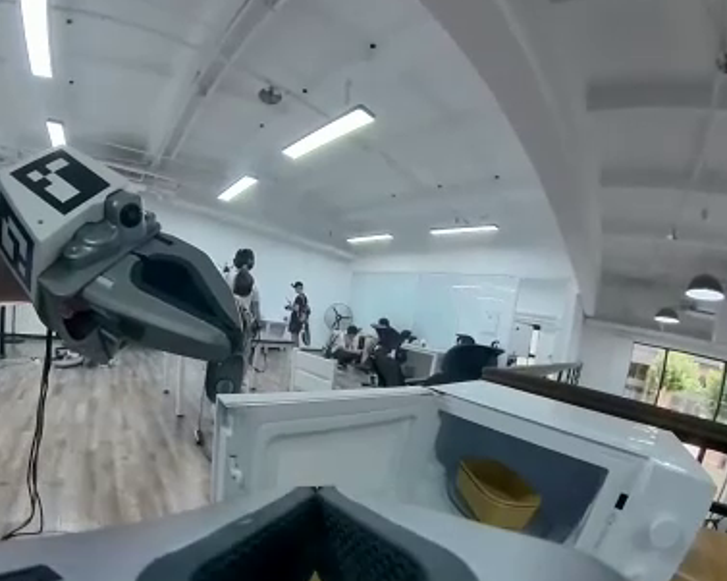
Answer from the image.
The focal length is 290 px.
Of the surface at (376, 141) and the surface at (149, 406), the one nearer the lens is the surface at (149, 406).
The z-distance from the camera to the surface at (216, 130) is 3.75 m.
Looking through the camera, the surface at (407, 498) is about 0.47 m away.
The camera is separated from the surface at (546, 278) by 4.84 m.
